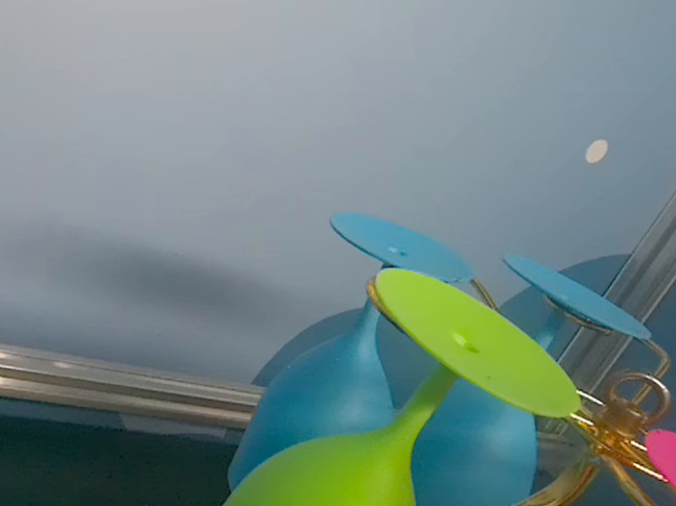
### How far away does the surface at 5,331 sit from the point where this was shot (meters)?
0.567 meters, roughly.

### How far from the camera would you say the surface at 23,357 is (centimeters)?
55.0 centimeters or so.

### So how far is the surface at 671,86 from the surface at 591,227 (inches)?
Estimated: 5.8 inches.

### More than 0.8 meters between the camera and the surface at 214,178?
nope

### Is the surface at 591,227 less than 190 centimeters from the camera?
yep

